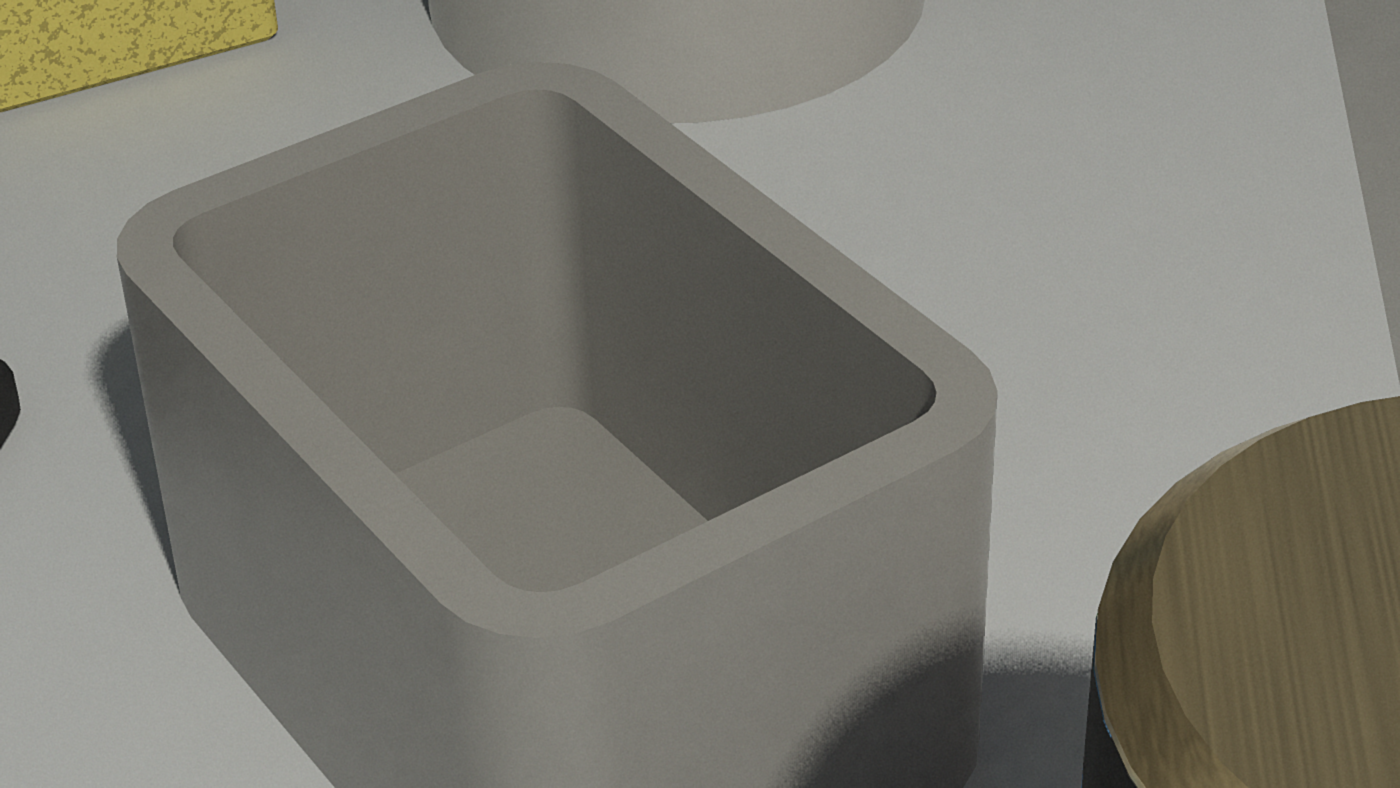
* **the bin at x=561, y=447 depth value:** 41.7 centimeters
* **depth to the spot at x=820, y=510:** 31.8 centimeters
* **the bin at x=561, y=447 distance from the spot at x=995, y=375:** 6.9 centimeters
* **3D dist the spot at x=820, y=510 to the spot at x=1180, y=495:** 9.6 centimeters
